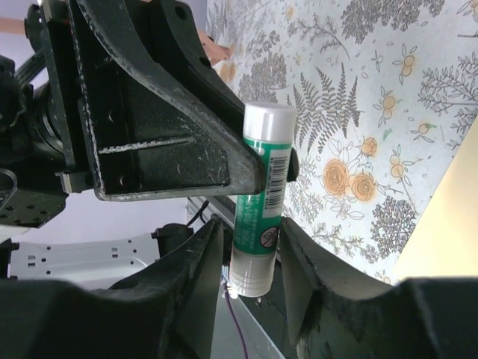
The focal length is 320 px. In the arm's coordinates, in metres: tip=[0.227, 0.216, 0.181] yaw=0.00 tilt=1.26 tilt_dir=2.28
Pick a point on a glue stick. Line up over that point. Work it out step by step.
Glue stick: at (269, 117)
Going straight down, the gripper lands at: (474, 201)
Gap right in the picture ≈ 0.032 m (measured in the arm's xy plane; from this camera angle, the point appears left of the landing spot)
Gap up in the picture ≈ 0.044 m
Picture right, in the arm's axes = (cos(yaw), sin(yaw)) = (cos(0.00), sin(0.00)) = (1.000, 0.000)
Picture up, in the arm's axes = (-sin(yaw), cos(yaw)) = (0.000, 1.000)
Move = gap right × picture right + gap up × picture up = 0.032 × (1.000, 0.000) + 0.044 × (0.000, 1.000) = (0.032, 0.044) m
New position = tip + move = (0.227, 0.216) + (0.032, 0.044) = (0.259, 0.260) m
Length of the move = √(0.032² + 0.044²) = 0.054 m
Lined up already (within 0.02 m)? 0.054 ≥ 0.02, so no
